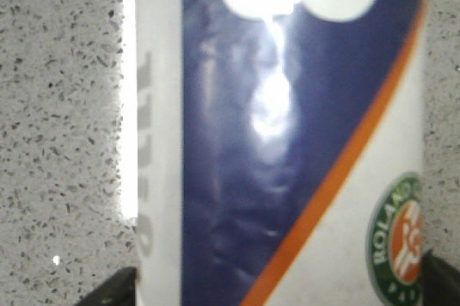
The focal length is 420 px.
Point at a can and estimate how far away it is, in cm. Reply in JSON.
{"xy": [279, 88], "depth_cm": 7.5}
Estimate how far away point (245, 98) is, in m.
0.075
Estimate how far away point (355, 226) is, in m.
0.079
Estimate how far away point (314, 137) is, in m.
0.076
